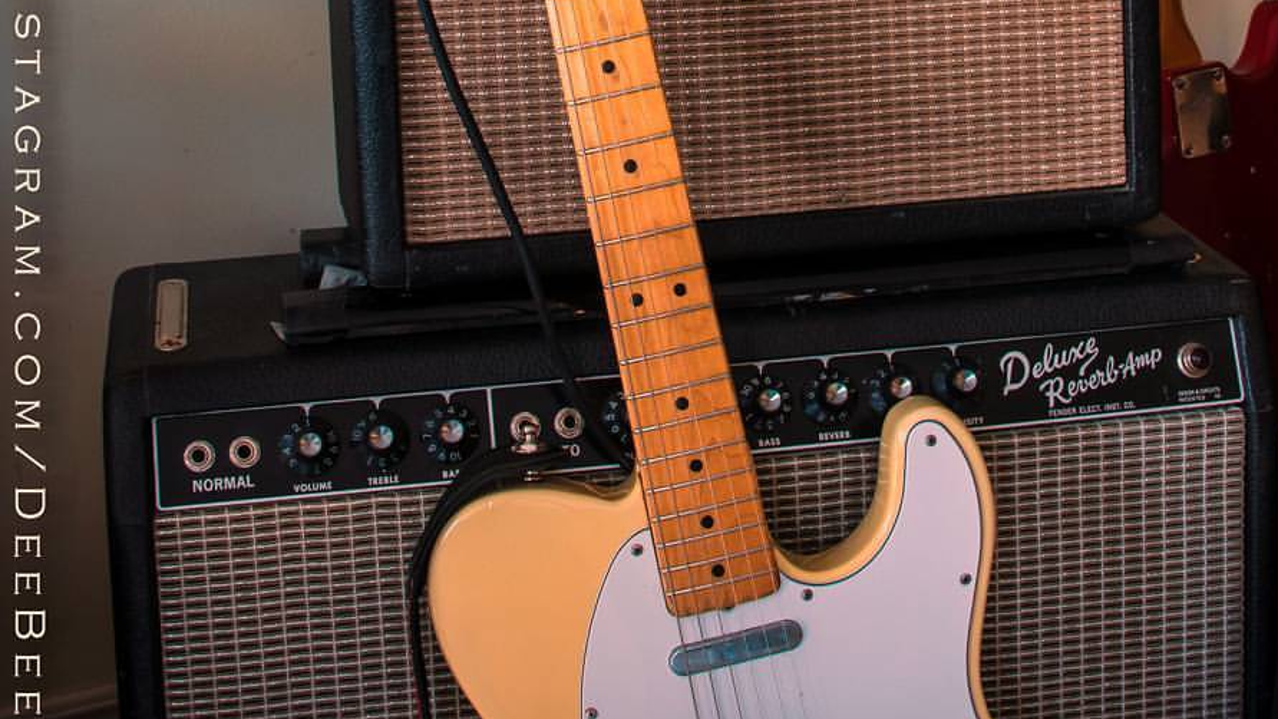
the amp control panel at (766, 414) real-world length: 0.54m.
